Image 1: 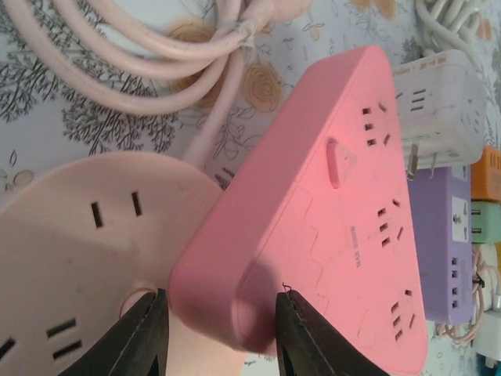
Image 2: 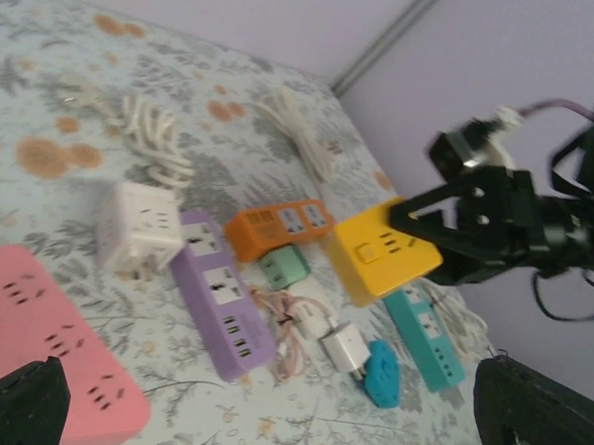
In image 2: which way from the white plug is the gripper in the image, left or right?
Right.

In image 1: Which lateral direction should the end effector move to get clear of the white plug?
Left.

